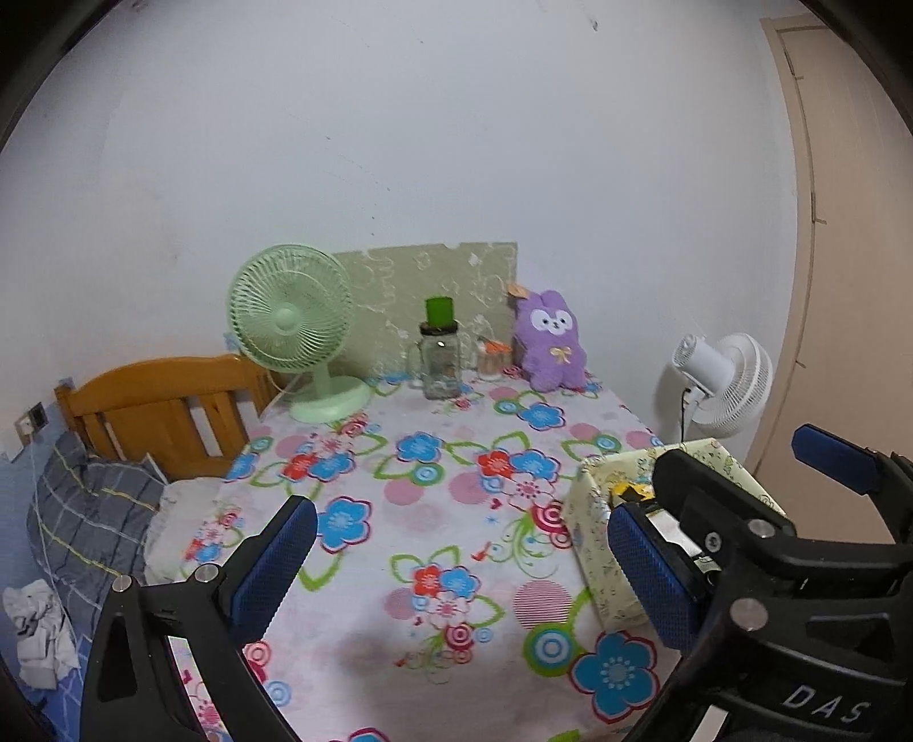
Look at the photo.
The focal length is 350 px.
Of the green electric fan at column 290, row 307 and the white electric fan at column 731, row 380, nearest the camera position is the green electric fan.
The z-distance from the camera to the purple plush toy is 0.676 m.
